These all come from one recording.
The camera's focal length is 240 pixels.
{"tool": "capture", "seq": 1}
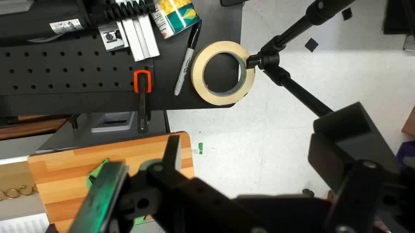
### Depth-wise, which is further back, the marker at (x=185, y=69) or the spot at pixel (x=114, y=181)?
The marker at (x=185, y=69).

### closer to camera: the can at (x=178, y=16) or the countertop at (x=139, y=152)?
The can.

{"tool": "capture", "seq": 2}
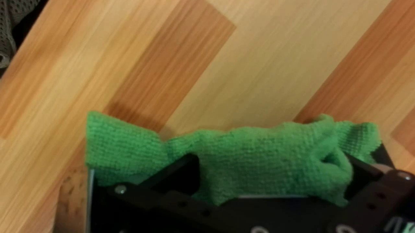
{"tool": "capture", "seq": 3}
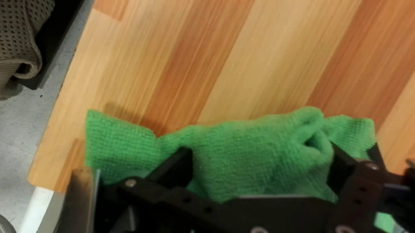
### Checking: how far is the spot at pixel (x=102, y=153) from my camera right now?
~12.7 cm.

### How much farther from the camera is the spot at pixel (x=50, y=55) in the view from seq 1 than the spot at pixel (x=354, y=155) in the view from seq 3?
21.2 cm.

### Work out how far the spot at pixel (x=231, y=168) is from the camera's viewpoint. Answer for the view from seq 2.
~12.2 cm.

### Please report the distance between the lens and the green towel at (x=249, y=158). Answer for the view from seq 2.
~11.6 cm.

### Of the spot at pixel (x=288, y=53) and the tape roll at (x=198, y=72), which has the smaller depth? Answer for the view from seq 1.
The tape roll at (x=198, y=72).

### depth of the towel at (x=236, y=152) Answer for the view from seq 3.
~12.8 cm.

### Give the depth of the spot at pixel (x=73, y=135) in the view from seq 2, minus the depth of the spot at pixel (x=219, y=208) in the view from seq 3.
4.7 cm.

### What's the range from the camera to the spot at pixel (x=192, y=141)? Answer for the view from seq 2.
~13.0 cm.

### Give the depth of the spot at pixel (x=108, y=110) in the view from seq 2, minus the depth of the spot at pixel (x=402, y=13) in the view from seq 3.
-2.0 cm.

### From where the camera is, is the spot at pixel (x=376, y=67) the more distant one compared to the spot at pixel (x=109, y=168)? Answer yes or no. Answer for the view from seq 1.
Yes.

